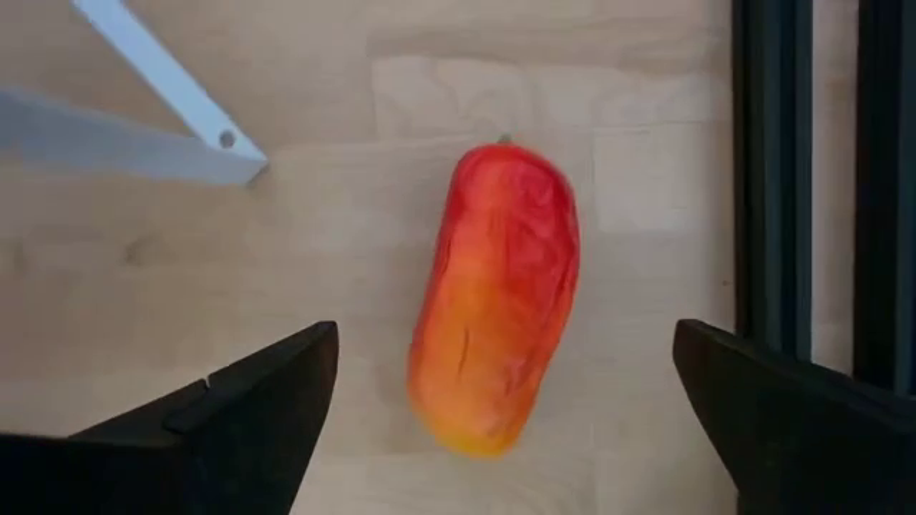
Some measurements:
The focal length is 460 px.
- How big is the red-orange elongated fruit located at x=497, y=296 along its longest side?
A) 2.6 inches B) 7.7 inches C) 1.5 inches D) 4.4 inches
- D)
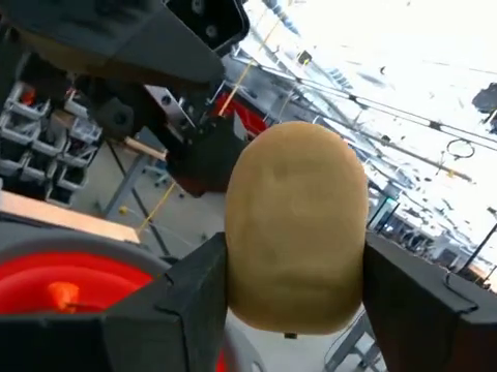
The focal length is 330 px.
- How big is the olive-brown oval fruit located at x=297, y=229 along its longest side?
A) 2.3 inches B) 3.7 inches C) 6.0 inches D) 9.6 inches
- A)
